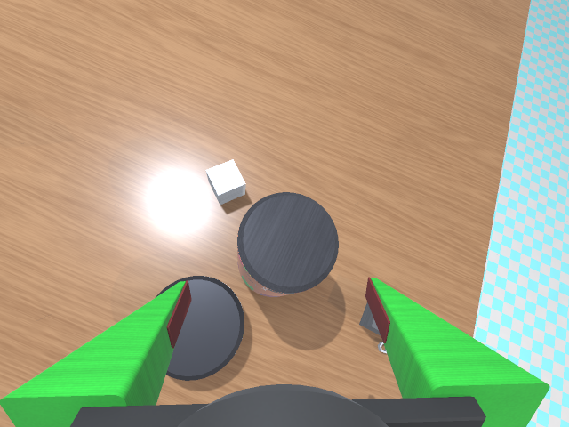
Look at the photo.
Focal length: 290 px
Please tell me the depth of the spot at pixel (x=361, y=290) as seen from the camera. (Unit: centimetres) 31.6 centimeters
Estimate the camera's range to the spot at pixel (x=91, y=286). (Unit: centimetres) 27.9 centimeters
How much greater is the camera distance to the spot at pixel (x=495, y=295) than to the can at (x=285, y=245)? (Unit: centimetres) 80.2 centimeters
